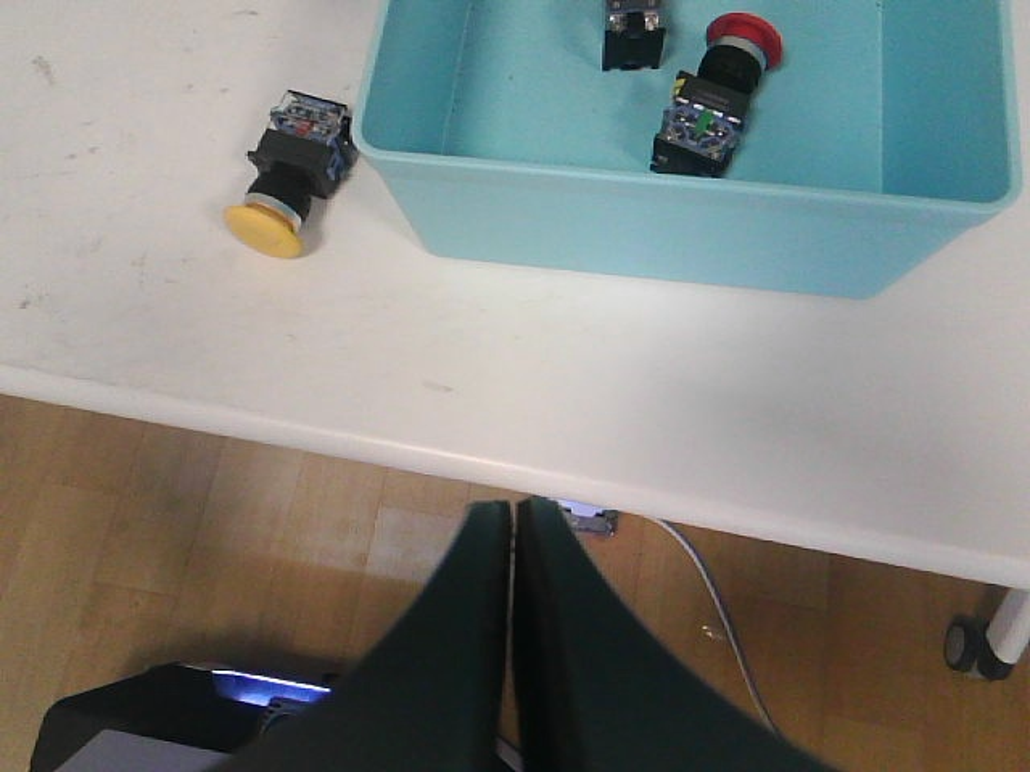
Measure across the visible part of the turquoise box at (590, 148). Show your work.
Physical span ≈ 22.9 cm
Opposite edges: (361, 148), (1017, 148)
Span in the image = 1017 - 361 = 656 px
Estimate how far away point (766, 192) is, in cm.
27.6
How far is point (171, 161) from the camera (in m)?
0.413
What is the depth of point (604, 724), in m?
0.062
